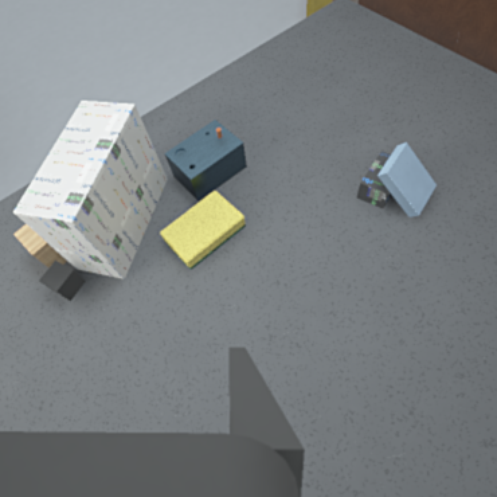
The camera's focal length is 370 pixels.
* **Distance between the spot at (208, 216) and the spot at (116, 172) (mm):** 133
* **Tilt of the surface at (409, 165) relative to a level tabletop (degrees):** 43
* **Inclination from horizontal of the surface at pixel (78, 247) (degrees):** 90
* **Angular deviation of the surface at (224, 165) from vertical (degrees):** 1
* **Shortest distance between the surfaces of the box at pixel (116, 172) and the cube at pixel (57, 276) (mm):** 9
